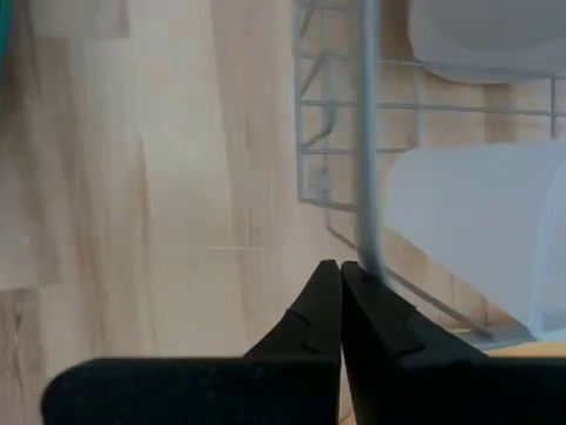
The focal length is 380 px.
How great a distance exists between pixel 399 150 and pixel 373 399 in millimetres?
194

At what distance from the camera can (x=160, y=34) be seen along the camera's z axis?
21.1 cm

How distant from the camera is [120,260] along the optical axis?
210 mm

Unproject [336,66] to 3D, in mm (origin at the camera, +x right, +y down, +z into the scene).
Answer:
(33, -90, 234)

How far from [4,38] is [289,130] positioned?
0.139m

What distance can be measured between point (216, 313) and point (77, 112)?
0.429 ft

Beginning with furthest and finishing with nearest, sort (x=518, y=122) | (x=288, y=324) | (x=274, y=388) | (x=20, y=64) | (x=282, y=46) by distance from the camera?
(x=518, y=122)
(x=282, y=46)
(x=20, y=64)
(x=288, y=324)
(x=274, y=388)

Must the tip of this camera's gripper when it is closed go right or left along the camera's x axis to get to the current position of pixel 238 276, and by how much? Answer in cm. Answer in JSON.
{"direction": "left", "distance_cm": 4.3}

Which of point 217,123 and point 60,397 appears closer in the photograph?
point 60,397

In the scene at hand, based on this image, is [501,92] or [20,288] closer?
[20,288]

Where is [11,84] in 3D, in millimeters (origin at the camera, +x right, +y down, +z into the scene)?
(-133, -63, 194)

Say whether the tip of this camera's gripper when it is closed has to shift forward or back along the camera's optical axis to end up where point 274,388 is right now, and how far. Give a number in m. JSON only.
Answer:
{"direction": "back", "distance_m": 0.073}

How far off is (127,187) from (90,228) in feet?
0.094

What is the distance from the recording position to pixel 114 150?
0.207m

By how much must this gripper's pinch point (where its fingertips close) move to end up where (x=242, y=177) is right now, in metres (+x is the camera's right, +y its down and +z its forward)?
(-0.040, -0.039, 0.117)

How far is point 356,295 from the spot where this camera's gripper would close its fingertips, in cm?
2.8

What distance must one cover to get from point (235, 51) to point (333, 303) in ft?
0.611

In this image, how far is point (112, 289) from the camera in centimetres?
21.0

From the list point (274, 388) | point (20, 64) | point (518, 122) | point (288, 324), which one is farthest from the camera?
point (518, 122)

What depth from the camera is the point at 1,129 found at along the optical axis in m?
0.194

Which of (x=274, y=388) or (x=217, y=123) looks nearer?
(x=274, y=388)

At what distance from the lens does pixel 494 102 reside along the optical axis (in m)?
0.262

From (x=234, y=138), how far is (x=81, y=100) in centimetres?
8.0

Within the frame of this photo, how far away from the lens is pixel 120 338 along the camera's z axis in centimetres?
21.1

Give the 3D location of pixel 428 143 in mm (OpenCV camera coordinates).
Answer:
(97, -46, 250)

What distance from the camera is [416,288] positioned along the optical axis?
249 millimetres

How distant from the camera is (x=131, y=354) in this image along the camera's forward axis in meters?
0.213
